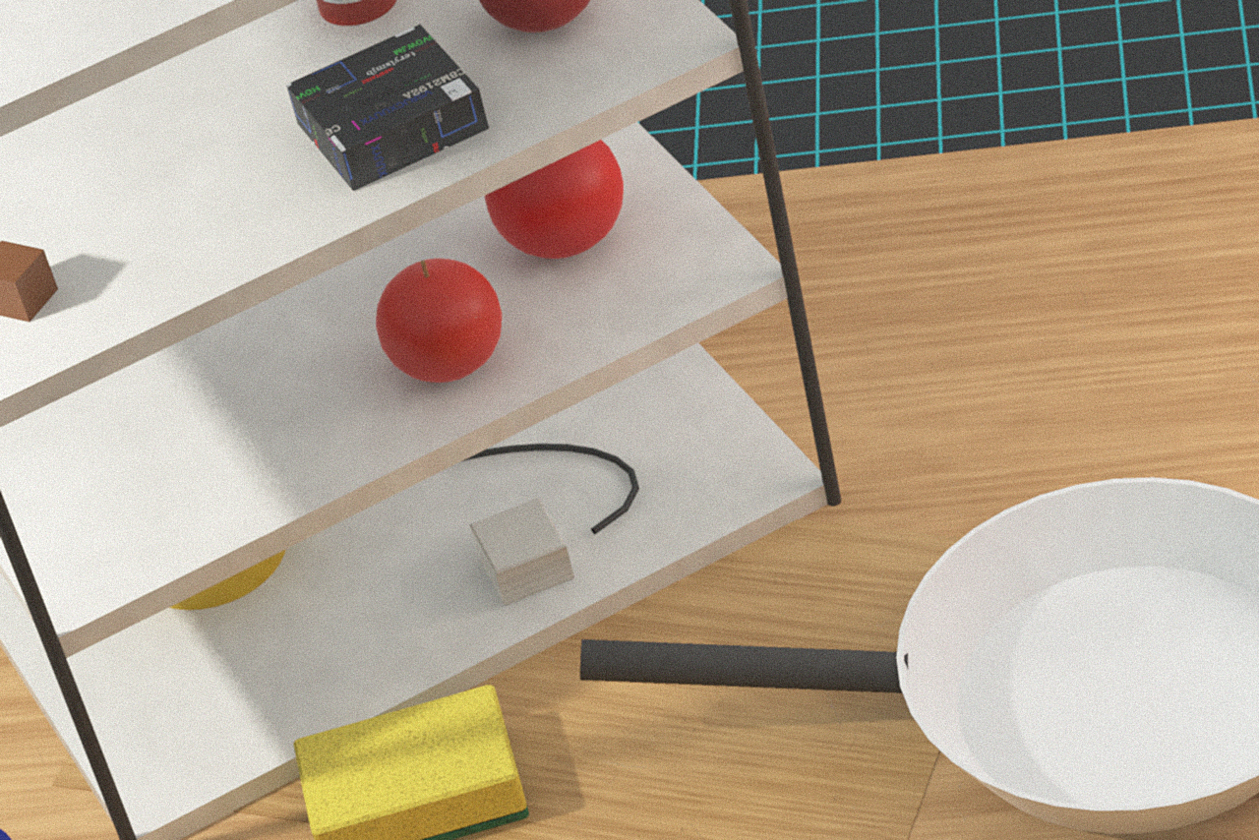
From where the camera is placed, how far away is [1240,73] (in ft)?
12.039

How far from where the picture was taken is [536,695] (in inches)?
82.93

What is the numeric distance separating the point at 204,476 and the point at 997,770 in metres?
0.444

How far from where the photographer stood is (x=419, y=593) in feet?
7.091

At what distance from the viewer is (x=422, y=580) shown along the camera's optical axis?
216.9cm

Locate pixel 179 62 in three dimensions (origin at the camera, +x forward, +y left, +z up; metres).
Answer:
(2.042, 0.239, 0.190)

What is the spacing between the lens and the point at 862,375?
2.256m

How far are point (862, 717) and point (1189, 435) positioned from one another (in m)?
0.271

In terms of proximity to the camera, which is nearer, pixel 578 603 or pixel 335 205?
pixel 335 205

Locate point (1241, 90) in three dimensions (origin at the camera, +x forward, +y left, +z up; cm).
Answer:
(365.1, -58.2, 31.3)

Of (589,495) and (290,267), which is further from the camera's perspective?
(589,495)

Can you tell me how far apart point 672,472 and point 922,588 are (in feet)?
0.678

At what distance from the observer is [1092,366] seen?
7.304ft

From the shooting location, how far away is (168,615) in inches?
86.00

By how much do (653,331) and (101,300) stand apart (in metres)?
0.313

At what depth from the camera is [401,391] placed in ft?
6.732

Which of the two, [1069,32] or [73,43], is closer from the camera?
[73,43]

